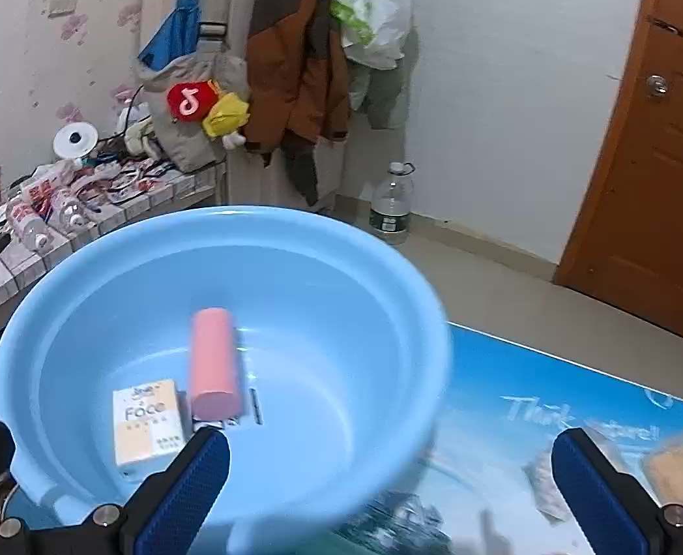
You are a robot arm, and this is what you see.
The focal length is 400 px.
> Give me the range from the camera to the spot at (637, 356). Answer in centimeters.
I'd say 113.8 centimeters.
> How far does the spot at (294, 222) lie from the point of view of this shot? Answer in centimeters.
Depth: 30.0 centimeters.
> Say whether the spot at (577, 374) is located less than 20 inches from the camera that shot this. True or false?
True.
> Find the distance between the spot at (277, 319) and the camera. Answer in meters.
That's 0.309 meters.
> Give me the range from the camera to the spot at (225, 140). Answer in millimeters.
Somewhere near 892 millimeters.
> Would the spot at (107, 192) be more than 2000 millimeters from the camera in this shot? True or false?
False.
